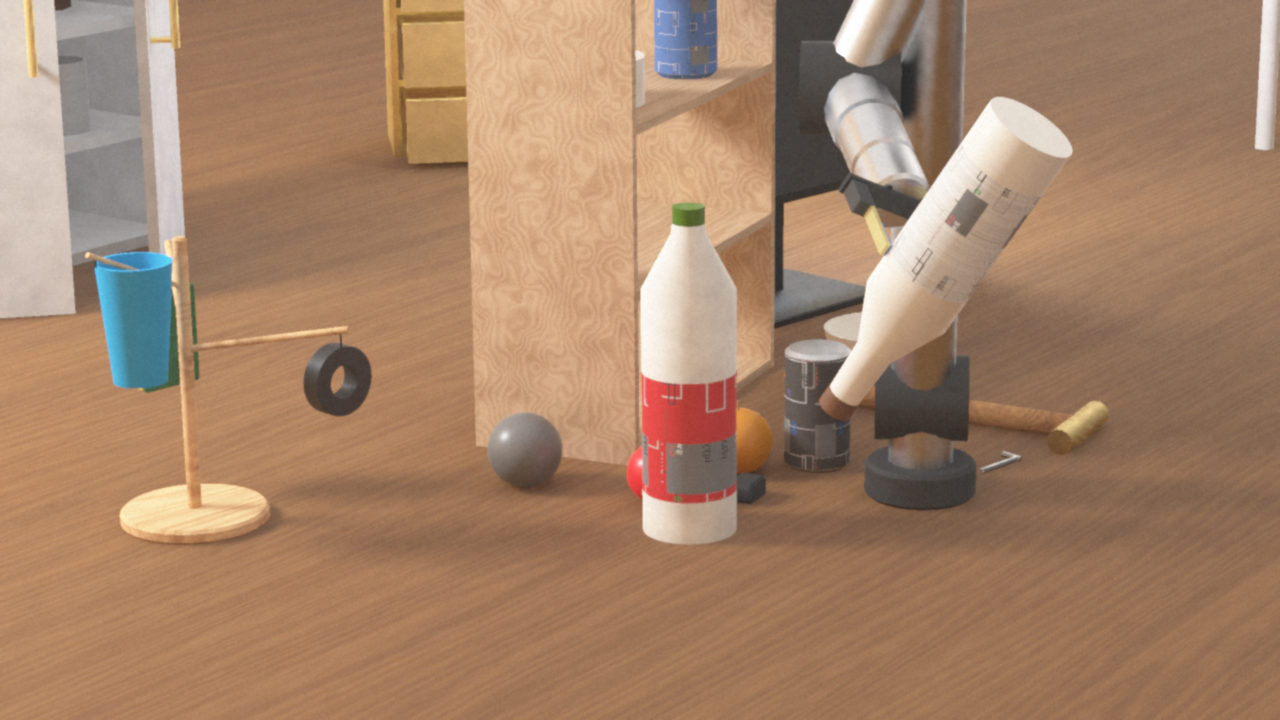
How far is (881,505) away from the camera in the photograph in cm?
265.9

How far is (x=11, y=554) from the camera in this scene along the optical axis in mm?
2550

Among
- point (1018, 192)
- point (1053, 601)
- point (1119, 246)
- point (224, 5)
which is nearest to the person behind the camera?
point (1018, 192)

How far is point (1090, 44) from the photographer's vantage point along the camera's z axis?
510.8 centimetres

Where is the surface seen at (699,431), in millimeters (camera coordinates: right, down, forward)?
(54, 65, 2530)

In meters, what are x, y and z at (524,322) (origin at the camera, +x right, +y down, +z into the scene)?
(-0.116, -0.038, 2.787)

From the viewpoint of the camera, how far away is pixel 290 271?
3.55 m

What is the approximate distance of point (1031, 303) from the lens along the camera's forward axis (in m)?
3.36

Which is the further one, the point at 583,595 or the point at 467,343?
the point at 467,343

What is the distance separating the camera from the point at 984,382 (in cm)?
304.7

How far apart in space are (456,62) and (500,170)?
138.1cm

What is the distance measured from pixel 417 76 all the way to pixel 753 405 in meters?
1.30

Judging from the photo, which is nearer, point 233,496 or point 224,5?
point 233,496

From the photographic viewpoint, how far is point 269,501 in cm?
268.6

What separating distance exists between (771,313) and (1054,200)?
3.039 ft

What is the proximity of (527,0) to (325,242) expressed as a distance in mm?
1068

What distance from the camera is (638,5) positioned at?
120.44 inches

